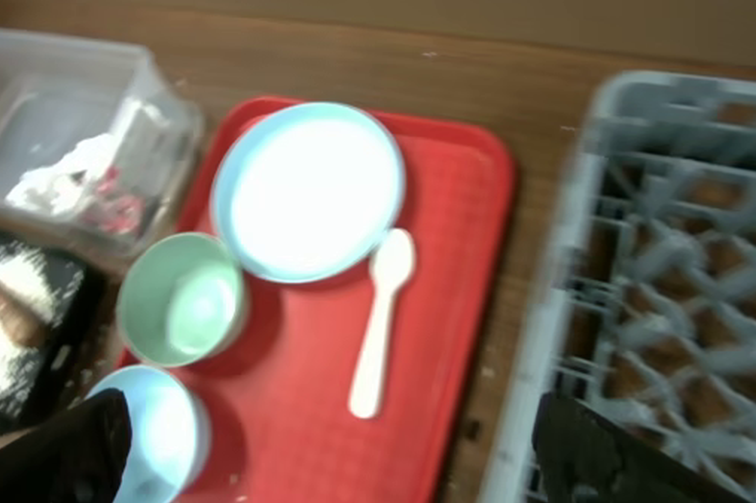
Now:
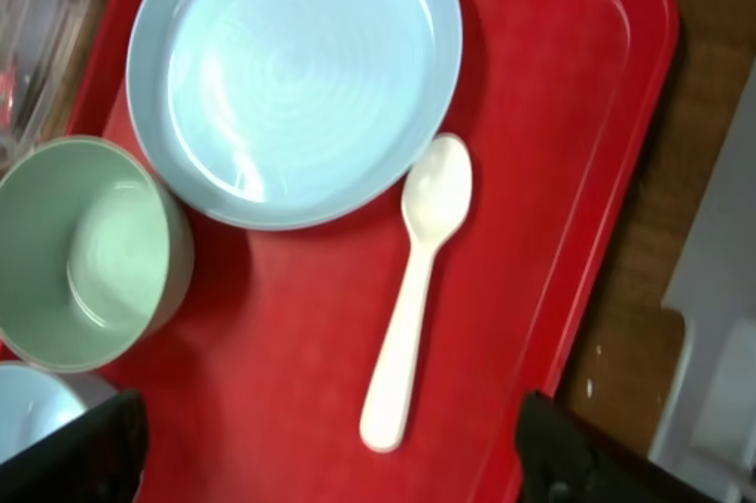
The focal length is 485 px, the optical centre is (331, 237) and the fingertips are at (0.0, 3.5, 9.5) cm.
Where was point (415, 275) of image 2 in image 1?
[381, 309]
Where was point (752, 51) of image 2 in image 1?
[554, 181]
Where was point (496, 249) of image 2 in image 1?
[428, 292]
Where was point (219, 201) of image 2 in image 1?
[264, 269]
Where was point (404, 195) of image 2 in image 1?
[371, 265]
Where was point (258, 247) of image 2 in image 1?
[286, 298]
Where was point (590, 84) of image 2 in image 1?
[473, 199]
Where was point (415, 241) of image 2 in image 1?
[380, 290]
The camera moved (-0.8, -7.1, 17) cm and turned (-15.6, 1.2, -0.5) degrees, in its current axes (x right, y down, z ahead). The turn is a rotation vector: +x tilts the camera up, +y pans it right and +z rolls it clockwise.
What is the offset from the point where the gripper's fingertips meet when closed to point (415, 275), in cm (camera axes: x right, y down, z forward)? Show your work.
Match in image 1: (381, 309)
Lens distortion: small
With the camera's turn undone = (381, 309) rotated by (15.6, -1.2, 0.5) degrees = (371, 176)
Parallax in y = 176 - 275 = -99 px
Pixels from centre = 176 - 237 = -61 px
Depth = (focal length × move down - pixels from centre × move ahead) / parallax = (485 × (-7.1) - (-61) × 17) / (-99) = (-3443.5 - (-1037)) / (-99) = -2406.5 / (-99) = 24.3 cm
Right of the camera = (x - centre x) × depth / focal length = (415 - 331) × 24.3 / 485 = 4.2 cm
Down from the camera = (y - centre y) × depth / focal length = (275 - 237) × 24.3 / 485 = 1.9 cm
From the fingertips = (right, down, depth) - fingertips = (4.2, 1.9, 24.3) - (0.0, 3.5, 9.5) = (4.2, -1.6, 14.8) cm
Would closing now pinch that exact spot? no
